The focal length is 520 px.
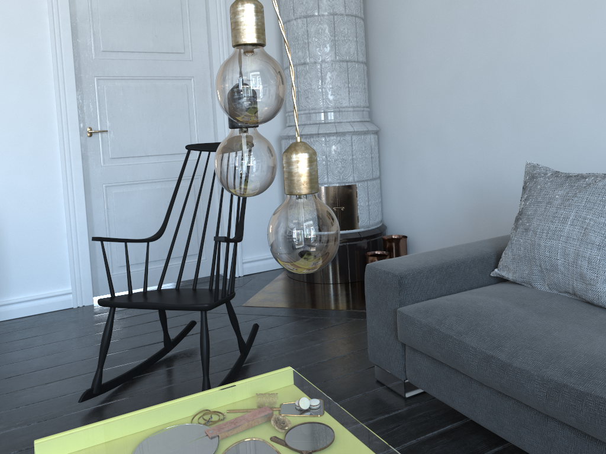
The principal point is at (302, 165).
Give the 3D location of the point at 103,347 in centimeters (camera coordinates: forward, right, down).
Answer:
(209, -80, 73)

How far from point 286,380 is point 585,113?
30.4 feet

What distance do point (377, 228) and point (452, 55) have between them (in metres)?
1.29

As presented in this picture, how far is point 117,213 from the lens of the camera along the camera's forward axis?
3536mm

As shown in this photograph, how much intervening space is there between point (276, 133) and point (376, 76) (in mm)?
878

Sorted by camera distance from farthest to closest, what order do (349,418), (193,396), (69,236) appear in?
(349,418), (193,396), (69,236)

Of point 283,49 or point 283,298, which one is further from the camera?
point 283,49

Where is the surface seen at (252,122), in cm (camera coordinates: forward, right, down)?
(53, -5, -4)

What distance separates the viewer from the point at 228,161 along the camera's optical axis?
583 mm

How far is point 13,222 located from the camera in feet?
10.5

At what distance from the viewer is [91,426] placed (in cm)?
435

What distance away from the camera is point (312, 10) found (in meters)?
3.52

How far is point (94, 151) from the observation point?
3.46 m

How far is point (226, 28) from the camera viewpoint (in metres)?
3.80

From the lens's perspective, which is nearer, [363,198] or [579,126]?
[579,126]

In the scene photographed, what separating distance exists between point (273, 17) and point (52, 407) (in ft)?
9.71

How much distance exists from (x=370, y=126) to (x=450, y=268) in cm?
176

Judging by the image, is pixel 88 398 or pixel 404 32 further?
pixel 404 32

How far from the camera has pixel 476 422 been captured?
176 centimetres

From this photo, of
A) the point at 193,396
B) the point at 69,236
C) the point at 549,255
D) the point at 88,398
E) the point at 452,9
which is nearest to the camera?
the point at 549,255

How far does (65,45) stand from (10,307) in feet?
5.45

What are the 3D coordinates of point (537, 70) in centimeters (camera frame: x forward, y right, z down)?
(264, 119, -48)

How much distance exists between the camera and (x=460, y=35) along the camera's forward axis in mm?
3078
